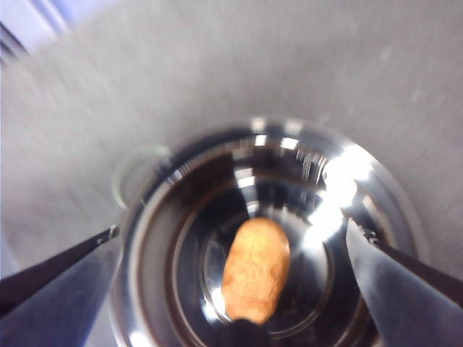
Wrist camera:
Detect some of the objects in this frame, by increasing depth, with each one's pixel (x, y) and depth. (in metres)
1. orange potato: [257, 264], 0.274 m
2. shiny metal bowl: [179, 230], 0.349 m

